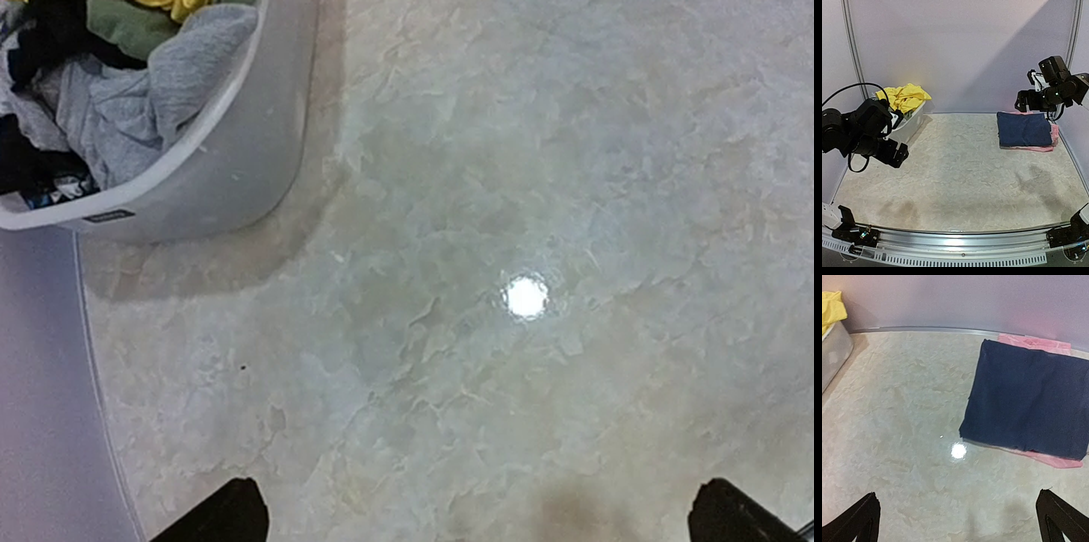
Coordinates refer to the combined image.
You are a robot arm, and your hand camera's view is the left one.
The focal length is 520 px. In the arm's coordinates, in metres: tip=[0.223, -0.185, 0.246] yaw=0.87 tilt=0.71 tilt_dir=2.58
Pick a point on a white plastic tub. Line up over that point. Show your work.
White plastic tub: pixel (224, 153)
Spot straight below the gripper: (520, 430)
Offset right in the picture ≈ -0.171 m
Offset up in the picture ≈ 0.159 m
Picture right, in the arm's axes = (cos(yaw), sin(yaw)) = (cos(0.87), sin(0.87)) = (0.645, 0.764)
Picture up, in the arm's axes = (-sin(yaw), cos(yaw)) = (-0.764, 0.645)
Move = offset right × picture right + offset up × picture up = -0.171 × (0.645, 0.764) + 0.159 × (-0.764, 0.645) = (-0.232, -0.028) m
New position = tip + move = (0.223, -0.185) + (-0.232, -0.028) = (-0.009, -0.213) m
Length of the move = √((-0.232)² + (-0.028)²) = 0.234 m
Lined up before the move (within 0.02 m)? 0.234 ≥ 0.02, so no
